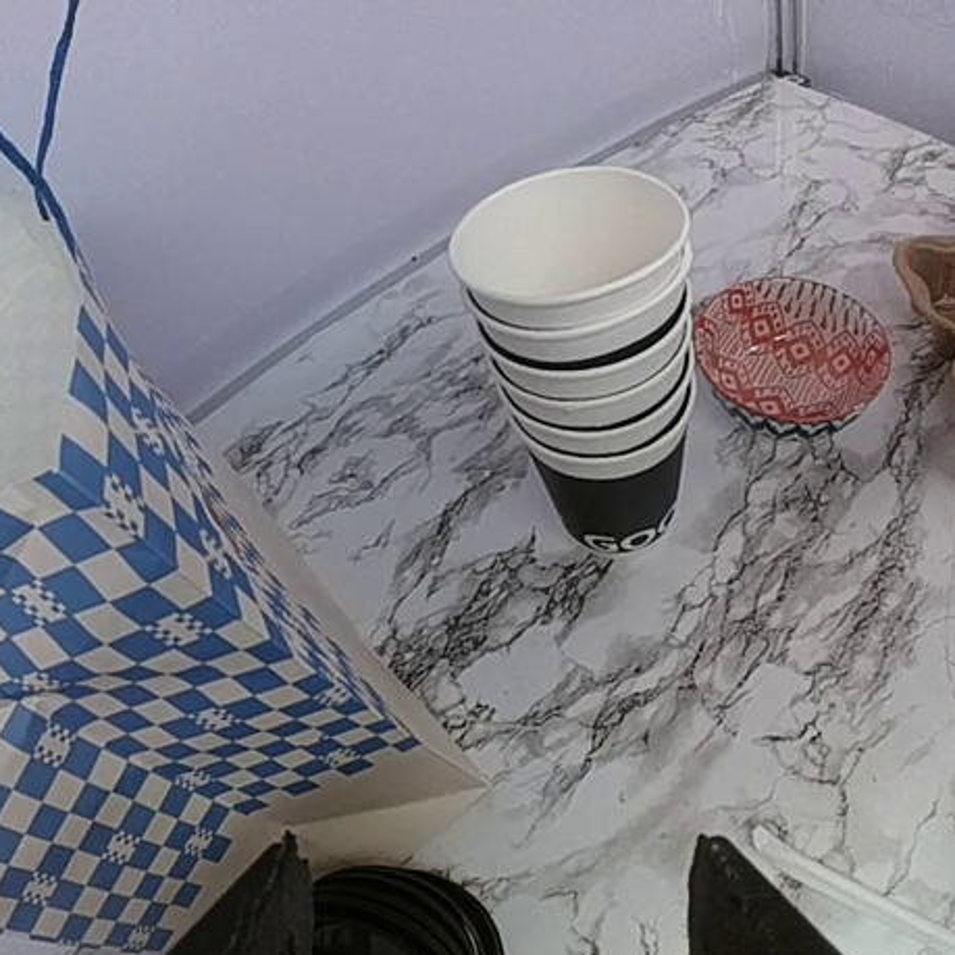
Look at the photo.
Input: To bring the takeout coffee cup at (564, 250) to the blue-and-white checked paper bag at (88, 685), is the motion to the right or to the left in the image?
Output: left
Input: To reach the blue-and-white checked paper bag at (88, 685) in this image, which way should the takeout coffee cup go vertically?
Output: down
Input: Hey, can you tell me whether the blue-and-white checked paper bag at (88, 685) is closer to the camera or farther from it than the takeout coffee cup?
Output: closer
